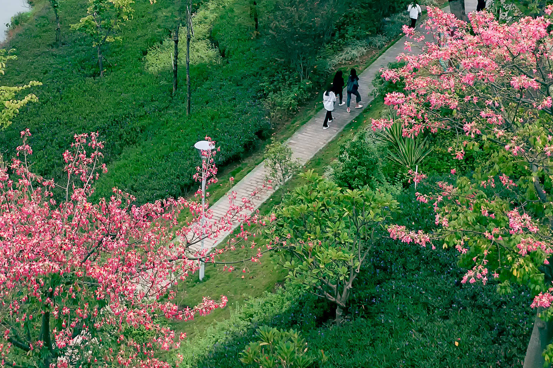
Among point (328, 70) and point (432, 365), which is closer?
point (432, 365)

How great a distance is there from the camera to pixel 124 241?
33.3 ft

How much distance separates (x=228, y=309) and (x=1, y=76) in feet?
57.2

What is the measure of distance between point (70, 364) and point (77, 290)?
99 centimetres

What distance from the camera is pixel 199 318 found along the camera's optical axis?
14820 mm

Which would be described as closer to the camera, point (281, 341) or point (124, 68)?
point (281, 341)

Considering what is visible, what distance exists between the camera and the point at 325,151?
62.7ft

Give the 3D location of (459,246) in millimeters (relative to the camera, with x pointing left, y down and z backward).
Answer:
(-2139, 722, -8540)

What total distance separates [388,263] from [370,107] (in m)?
8.16

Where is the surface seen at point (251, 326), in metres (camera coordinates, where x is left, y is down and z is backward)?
(0.47, 2.62, -13.37)

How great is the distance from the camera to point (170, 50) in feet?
91.9

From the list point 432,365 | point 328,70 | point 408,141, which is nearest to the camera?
point 432,365

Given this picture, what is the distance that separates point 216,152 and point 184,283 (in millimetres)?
5573

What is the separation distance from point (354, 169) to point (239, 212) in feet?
10.6

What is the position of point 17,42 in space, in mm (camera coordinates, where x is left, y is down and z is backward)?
(11754, -6432, -31272)

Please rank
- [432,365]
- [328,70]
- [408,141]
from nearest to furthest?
1. [432,365]
2. [408,141]
3. [328,70]

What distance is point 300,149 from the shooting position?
19615 mm

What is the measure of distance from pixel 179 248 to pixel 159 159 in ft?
30.7

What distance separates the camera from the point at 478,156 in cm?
988

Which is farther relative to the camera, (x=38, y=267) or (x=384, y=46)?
(x=384, y=46)

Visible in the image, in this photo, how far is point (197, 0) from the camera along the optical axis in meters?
27.0

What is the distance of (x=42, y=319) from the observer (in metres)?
10.0

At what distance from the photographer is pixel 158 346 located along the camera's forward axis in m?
11.8
